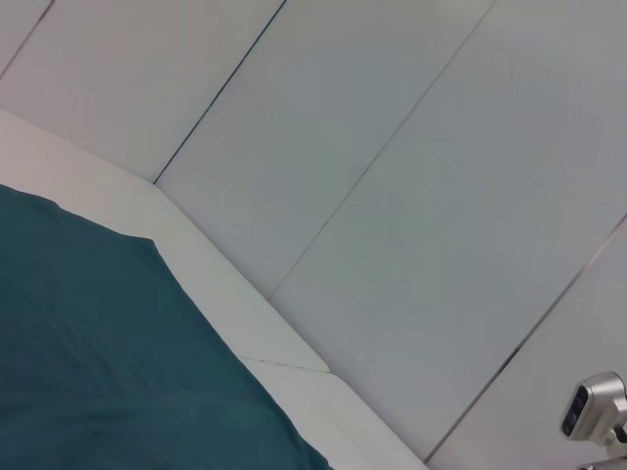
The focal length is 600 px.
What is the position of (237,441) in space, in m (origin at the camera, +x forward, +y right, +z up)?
(0.535, -0.062, -0.180)

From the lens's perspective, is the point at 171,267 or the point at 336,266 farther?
the point at 336,266

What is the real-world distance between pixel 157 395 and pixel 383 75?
2.467 feet

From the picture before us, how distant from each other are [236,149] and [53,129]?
0.33 meters

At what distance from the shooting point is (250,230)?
3.731 feet

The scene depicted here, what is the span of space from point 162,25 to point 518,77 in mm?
613

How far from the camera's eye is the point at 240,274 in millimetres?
1101

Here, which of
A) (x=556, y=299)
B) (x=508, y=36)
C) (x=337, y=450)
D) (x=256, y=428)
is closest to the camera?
(x=256, y=428)

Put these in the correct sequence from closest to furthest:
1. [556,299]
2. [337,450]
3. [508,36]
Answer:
1. [337,450]
2. [556,299]
3. [508,36]

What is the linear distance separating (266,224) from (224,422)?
605 millimetres

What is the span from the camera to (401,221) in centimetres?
99.7

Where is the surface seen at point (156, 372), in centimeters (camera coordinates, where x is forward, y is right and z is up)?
(54.7, -13.8, -12.2)

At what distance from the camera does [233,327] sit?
0.81 meters

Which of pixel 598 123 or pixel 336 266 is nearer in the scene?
pixel 598 123

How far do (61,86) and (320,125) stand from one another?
45.1 cm

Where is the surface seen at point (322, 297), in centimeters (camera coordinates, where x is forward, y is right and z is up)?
(103.4, 2.7, -10.1)

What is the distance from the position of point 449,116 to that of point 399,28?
20.1 cm

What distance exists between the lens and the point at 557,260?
864 millimetres

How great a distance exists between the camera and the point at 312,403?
0.77 m

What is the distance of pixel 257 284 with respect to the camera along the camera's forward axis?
3.606 ft

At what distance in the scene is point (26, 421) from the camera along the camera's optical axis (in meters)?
0.37

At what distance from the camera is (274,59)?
1187 millimetres

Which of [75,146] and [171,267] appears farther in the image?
[75,146]
